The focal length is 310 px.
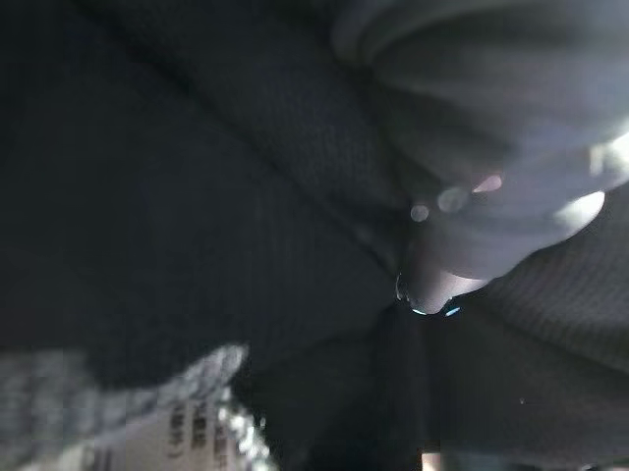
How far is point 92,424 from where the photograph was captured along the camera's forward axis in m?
0.074

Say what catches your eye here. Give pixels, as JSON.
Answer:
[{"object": "folds", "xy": [196, 195]}]

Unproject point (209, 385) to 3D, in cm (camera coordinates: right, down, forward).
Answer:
(-3.5, 4.2, 9.7)

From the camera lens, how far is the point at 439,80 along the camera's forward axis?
7.2cm

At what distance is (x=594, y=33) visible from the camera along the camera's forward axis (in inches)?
3.00

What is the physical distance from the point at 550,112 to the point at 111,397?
12.1 centimetres

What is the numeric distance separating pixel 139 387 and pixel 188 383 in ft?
0.044

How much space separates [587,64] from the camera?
7.8cm

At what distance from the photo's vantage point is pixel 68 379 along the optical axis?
0.074 metres

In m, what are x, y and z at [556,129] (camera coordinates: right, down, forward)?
(0.049, -0.026, 0.065)

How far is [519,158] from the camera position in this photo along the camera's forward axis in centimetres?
7.2

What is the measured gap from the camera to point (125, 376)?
0.288 feet

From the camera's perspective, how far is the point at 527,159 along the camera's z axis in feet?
0.234

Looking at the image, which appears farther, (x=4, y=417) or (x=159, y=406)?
(x=159, y=406)

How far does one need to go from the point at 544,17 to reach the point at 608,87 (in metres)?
0.031
